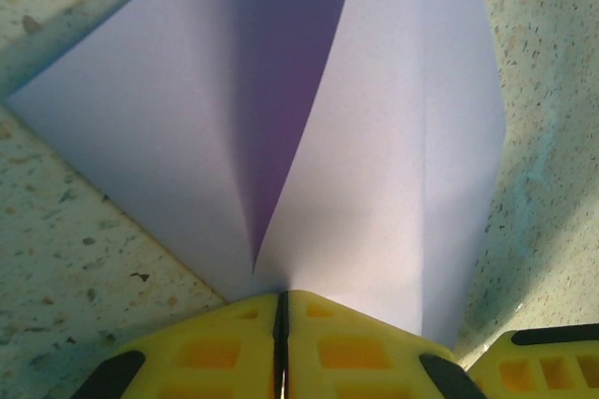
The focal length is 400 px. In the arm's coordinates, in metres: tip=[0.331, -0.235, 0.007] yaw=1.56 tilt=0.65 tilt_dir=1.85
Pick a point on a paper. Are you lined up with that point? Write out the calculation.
Paper: at (287, 107)
Spot straight below the gripper: (279, 309)
Offset right in the image ≈ 0.000 m
Offset up in the image ≈ 0.048 m
Image right, in the arm's axes = (cos(yaw), sin(yaw)) = (cos(1.56), sin(1.56)) = (0.011, 1.000)
Image up, in the arm's axes = (-sin(yaw), cos(yaw)) = (-1.000, 0.011)
Move = offset right × image right + offset up × image up = 0.000 × (0.011, 1.000) + 0.048 × (-1.000, 0.011) = (-0.048, 0.001) m
Goal = tip + move = (0.331, -0.235) + (-0.048, 0.001) = (0.283, -0.234) m
Length of the move = √((-0.048)² + 0.001²) = 0.048 m
Lined up (within 0.02 m)? 0.048 ≥ 0.02, so no
